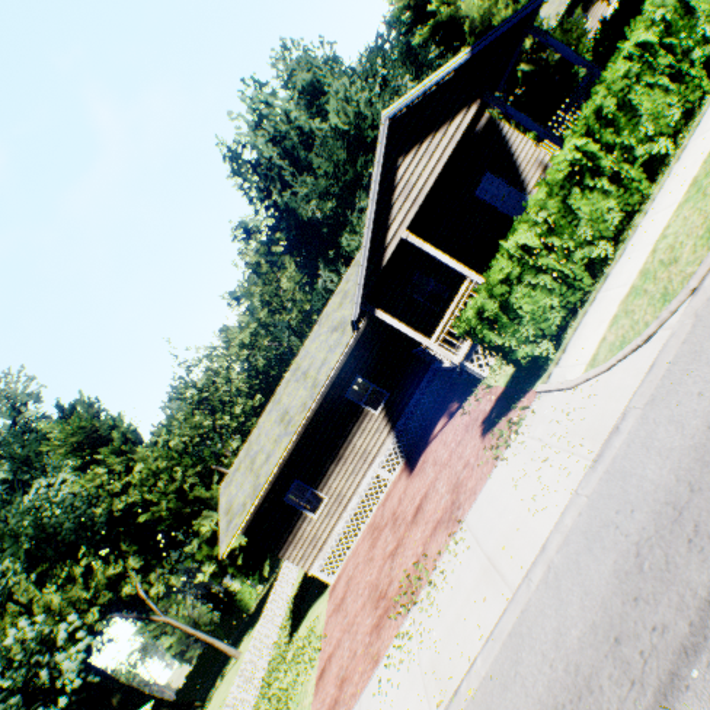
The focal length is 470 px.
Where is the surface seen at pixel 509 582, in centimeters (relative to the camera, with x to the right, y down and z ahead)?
(222, 326, 634)

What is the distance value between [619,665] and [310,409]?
14.7m

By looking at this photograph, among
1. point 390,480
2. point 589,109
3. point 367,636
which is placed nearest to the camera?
point 589,109

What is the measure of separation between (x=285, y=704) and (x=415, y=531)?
796 cm

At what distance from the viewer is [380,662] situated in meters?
9.24

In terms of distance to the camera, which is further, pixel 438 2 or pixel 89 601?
pixel 89 601

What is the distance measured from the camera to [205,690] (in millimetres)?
59754

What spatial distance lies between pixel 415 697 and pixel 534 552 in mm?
3138

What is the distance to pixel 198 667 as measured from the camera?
65.3 metres

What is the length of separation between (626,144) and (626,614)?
9666mm

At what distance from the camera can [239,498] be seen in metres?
19.9

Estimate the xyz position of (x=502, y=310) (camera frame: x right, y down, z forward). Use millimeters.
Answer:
(3178, -924, 9822)

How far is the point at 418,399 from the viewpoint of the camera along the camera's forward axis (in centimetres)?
1932

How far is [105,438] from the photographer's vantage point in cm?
4330

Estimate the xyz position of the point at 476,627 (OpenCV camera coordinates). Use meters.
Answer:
(1.78, 3.99, 6.47)

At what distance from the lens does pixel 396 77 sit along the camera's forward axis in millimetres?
54991

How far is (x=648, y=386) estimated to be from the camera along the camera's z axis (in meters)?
5.92

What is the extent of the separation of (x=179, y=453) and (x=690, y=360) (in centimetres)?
4308

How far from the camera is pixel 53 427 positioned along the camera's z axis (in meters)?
42.9

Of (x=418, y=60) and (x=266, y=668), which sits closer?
(x=266, y=668)

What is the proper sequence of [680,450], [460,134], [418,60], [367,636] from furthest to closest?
[418,60] > [460,134] > [367,636] > [680,450]

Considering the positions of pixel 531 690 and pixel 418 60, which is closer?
pixel 531 690

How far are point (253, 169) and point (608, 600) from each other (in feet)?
210
